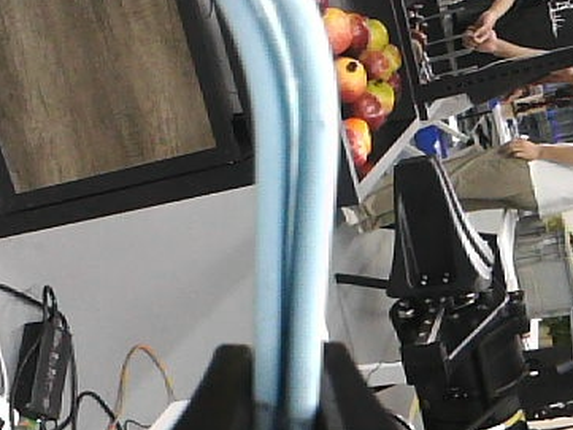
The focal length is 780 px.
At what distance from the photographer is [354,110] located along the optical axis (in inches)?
51.19

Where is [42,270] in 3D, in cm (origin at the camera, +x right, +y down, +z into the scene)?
(-48.8, 11.1, 156.7)

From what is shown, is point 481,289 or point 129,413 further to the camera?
point 129,413

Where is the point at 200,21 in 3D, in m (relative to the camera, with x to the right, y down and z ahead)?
(-0.130, -0.295, 1.183)

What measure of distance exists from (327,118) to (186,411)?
1.53 inches

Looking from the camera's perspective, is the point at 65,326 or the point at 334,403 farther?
the point at 65,326

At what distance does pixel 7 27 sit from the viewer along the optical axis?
1.287m

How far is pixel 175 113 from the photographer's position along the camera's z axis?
1238 millimetres

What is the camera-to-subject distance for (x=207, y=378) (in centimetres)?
9.8

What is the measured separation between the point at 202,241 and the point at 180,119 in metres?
1.109

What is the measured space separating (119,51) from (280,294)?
1.201 m

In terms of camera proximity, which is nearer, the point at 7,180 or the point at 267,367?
the point at 267,367

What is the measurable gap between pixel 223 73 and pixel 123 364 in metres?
0.863

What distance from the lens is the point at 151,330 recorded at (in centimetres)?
194.8

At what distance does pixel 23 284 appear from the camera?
59.40 inches

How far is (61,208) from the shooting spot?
133.5 centimetres

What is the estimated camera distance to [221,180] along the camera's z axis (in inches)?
48.92

